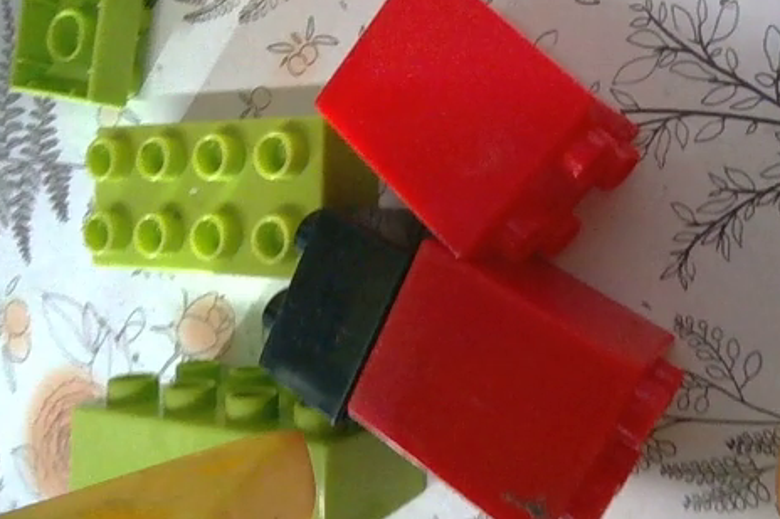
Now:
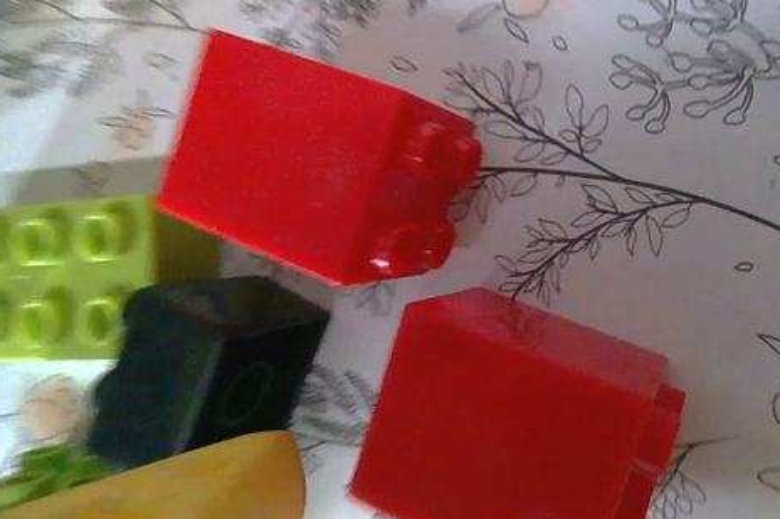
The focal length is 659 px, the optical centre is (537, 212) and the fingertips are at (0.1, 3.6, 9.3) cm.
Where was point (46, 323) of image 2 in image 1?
[216, 237]
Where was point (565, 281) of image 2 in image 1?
[748, 235]
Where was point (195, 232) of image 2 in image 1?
[360, 160]
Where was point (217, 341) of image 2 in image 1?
[399, 266]
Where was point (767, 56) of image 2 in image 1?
out of view
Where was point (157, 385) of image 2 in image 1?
[335, 306]
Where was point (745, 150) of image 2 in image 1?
out of view
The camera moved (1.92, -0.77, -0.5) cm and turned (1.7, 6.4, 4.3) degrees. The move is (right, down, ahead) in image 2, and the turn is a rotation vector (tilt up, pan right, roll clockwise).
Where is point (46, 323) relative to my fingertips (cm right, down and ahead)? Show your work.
Match in image 1: (216, 237)
Lens distortion: too large to triangulate
Depth ≈ 12.8 cm
Right of the camera ≈ -9.7 cm
Down from the camera ≈ 2.2 cm
From the fingertips = (right, down, depth) − fingertips = (-9.7, 2.2, 12.8) − (0.1, 3.6, 9.3) = (-9.8, -1.4, 3.5) cm
Between the fingers? no
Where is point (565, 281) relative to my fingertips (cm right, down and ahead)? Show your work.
Match in image 1: (748, 235)
Lens distortion: small
Corrected for the turn = (748, 235) rotated by (-1.7, -6.4, -4.3) degrees = (671, 241)
Disparity in x = 671 − 565 = 106 px
Pixels from centre = 671 − 537 = 134 px
Depth = (focal length × move right − pixels from centre × move ahead) / disparity = (659 × 1.92 − 134 × (-0.5)) / 106 = (1265.28 − (-67)) / 106 = 1332.28 / 106 = 12.6 cm
Right of the camera = (x − centre x) × depth / focal length = (565 − 537) × 12.6 / 659 = 0.5 cm
Down from the camera = (y − centre y) × depth / focal length = (281 − 212) × 12.6 / 659 = 1.3 cm
From the fingertips = (right, down, depth) − fingertips = (0.5, 1.3, 12.6) − (0.1, 3.6, 9.3) = (0.4, -2.3, 3.3) cm
Between the fingers? no
